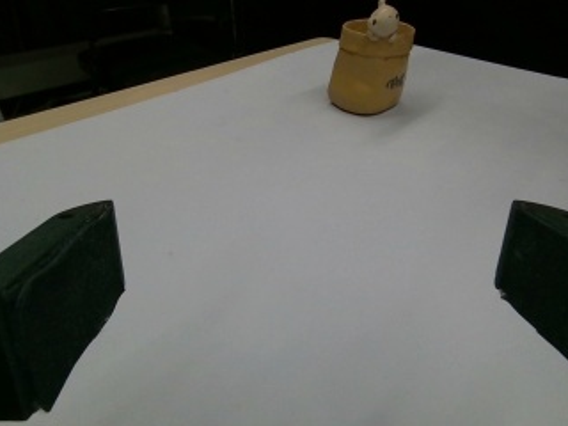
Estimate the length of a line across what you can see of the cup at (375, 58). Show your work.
Physical size ≈ 7.2 cm
Endpoints: (338, 50), (407, 66)
Size in the image = sqrt((407 - 338)^2 + (66 - 50)^2) = 71 px
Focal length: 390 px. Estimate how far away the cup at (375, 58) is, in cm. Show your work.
Distance from the camera = focal length * physical size / size in the image = 390 * 7.2 / 71 = 39.5 cm
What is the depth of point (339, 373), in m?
0.179
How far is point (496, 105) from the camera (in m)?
0.436
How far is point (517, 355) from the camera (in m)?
0.188
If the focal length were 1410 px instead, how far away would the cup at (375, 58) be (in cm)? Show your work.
Distance from the camera = focal length * physical size / size in the image = 1410 * 7.2 / 71 = 143.0 cm
